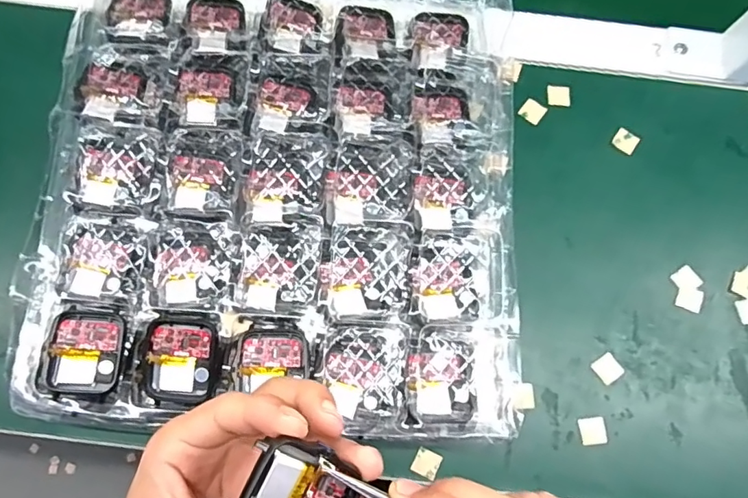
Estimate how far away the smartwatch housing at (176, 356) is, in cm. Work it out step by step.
Opposite edges: (183, 321), (183, 402)
Real size ≈ 4.3 cm
Size in the image = 402 - 321 = 81 px
Focal length ≈ 510 px
Depth = focal length × real size / size in the image = 510 × 4.3 / 81 = 27.1 cm
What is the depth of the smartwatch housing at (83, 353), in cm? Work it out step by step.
Opposite edges: (45, 352), (122, 352)
Real size ≈ 4.0 cm
Size in the image = 122 - 45 = 77 px
Depth = focal length × real size / size in the image = 510 × 4.0 / 77 = 26.5 cm
